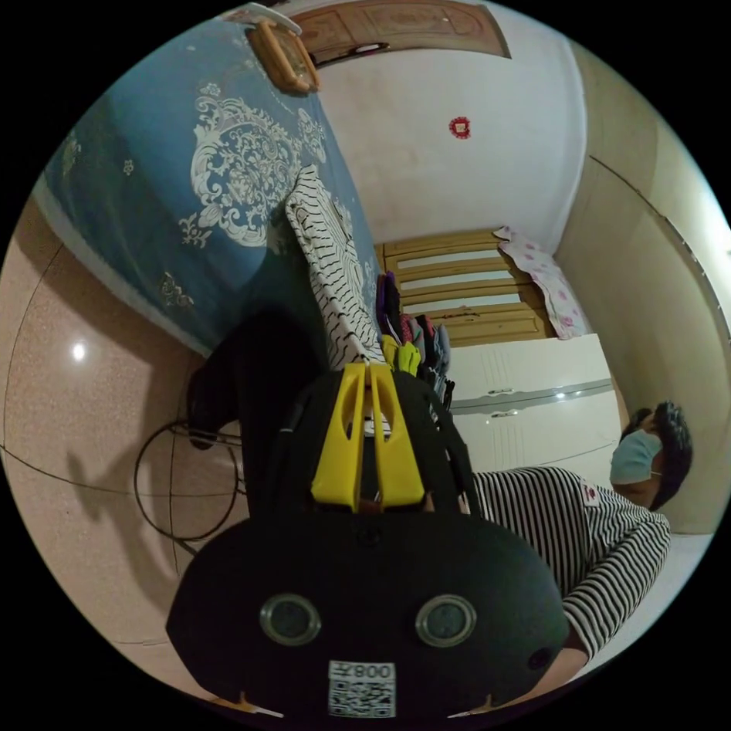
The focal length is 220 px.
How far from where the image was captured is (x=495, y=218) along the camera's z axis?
2765 mm

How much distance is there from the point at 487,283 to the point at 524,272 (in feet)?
2.085

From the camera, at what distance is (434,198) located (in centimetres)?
263.8

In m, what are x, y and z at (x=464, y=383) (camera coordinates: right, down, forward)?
(1.055, 0.183, 2.187)

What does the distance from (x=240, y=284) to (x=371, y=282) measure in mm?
1155

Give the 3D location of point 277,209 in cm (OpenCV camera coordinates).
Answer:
(-22.2, -39.5, 44.5)

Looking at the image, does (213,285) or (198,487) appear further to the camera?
(198,487)

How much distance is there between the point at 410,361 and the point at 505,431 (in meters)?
1.419

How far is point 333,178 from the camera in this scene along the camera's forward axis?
32.81 inches

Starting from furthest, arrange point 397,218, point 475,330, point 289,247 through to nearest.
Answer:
point 397,218, point 475,330, point 289,247

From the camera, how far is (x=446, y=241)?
124.21 inches

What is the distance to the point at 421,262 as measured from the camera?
124.18 inches

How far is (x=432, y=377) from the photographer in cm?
180.3

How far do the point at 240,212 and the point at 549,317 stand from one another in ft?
10.302

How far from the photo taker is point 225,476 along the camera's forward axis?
34.84 inches

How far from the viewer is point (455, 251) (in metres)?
3.039

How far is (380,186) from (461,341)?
2454mm

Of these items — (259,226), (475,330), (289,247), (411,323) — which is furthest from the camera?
(475,330)

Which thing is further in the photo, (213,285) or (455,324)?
(455,324)

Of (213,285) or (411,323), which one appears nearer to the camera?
(213,285)

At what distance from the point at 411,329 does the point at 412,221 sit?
7.556 feet

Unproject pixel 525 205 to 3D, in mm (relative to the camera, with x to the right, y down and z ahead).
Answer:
(2564, -2611, 2378)

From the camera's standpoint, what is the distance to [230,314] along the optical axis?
46.6 centimetres
